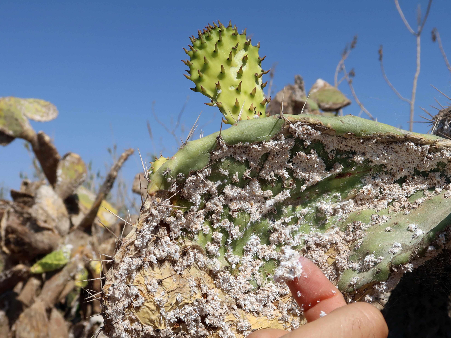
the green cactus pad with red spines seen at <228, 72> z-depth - 12.9 in
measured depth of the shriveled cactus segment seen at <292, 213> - 11.4 in
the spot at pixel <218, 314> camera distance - 10.4 in
